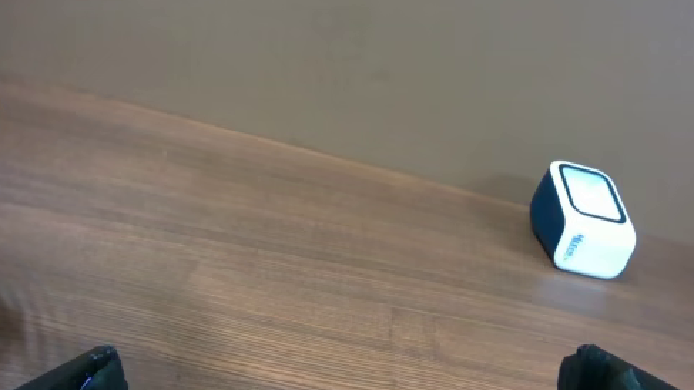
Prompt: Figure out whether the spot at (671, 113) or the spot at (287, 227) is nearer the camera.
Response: The spot at (287, 227).

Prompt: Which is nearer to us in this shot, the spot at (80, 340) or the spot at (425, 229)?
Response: The spot at (80, 340).

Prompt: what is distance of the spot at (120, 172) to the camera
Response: 46 cm.

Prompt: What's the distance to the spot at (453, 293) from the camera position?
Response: 42 cm.

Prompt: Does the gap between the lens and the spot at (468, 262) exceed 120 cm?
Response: No.

